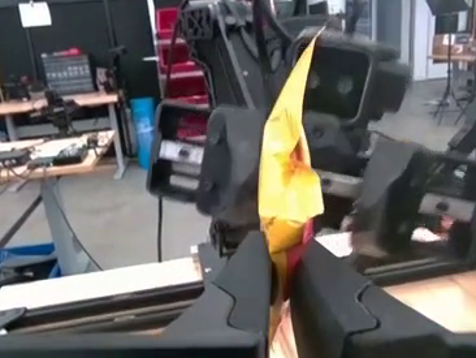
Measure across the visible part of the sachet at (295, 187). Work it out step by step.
Actual span ≈ 1.4 cm
Edge pixels: (258, 187), (320, 187)
Span in the image = 320 − 258 = 62 px
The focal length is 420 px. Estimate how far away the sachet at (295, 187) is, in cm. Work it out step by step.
Depth = focal length × actual span / span in the image = 420 × 1.4 / 62 = 9.5 cm
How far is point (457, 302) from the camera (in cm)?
56.2
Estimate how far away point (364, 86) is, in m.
0.23
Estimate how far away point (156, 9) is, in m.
3.81
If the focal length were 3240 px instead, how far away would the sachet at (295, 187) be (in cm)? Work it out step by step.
Depth = focal length × actual span / span in the image = 3240 × 1.4 / 62 = 73.2 cm
